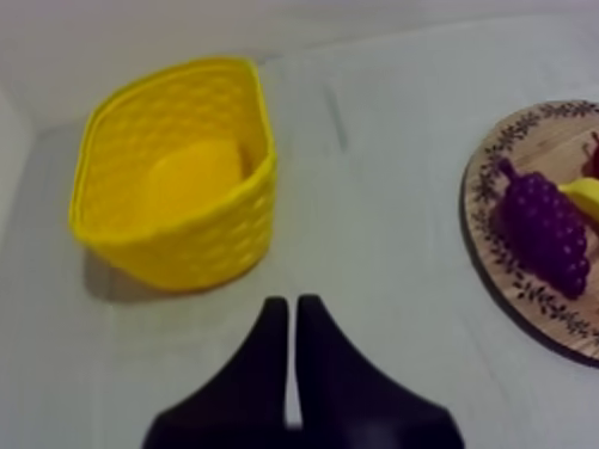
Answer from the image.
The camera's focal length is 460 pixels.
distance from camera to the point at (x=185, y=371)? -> approximately 39.0 centimetres
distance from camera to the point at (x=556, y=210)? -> approximately 35.0 centimetres
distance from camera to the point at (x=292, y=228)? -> approximately 46.5 centimetres
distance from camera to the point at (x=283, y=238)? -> approximately 46.0 centimetres
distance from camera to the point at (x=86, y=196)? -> approximately 41.3 centimetres
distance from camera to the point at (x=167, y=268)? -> approximately 38.7 centimetres
